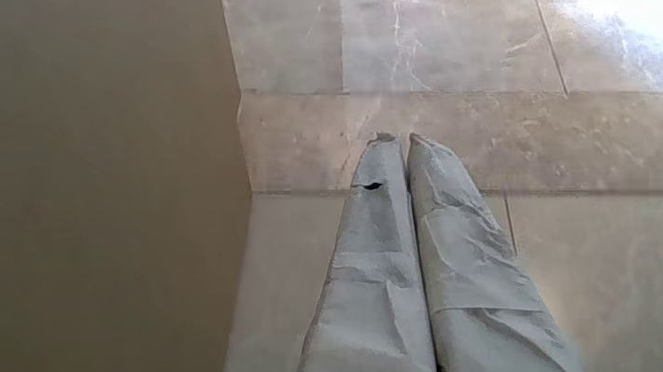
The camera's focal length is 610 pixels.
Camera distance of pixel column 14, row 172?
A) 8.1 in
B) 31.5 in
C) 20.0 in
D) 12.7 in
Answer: D
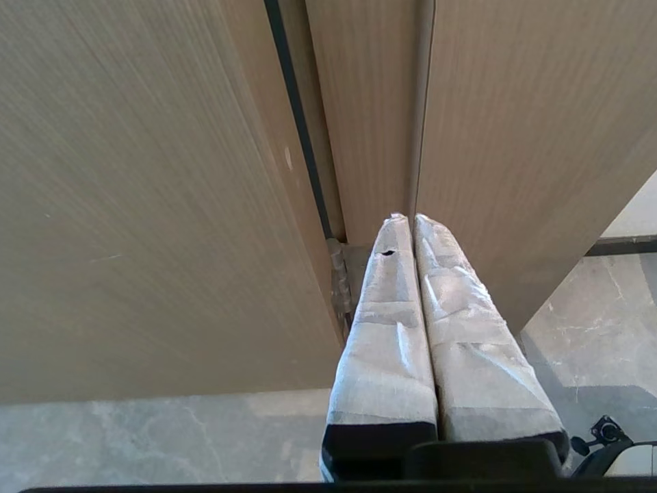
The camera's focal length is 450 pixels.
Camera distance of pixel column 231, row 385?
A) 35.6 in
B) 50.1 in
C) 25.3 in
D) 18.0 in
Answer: C
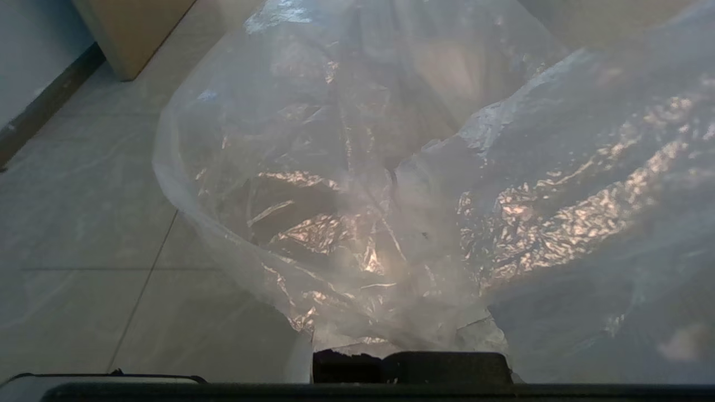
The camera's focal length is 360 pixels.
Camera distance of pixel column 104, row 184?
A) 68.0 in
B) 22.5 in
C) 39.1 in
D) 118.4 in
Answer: C
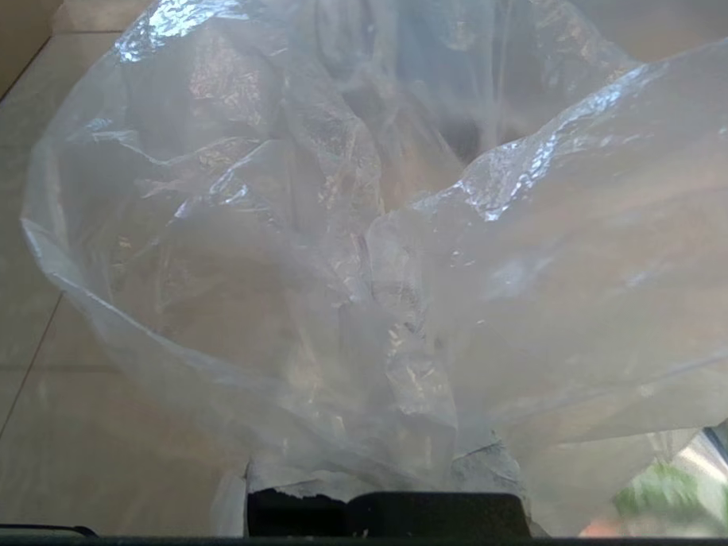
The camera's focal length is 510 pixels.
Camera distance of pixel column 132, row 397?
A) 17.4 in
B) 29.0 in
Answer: B
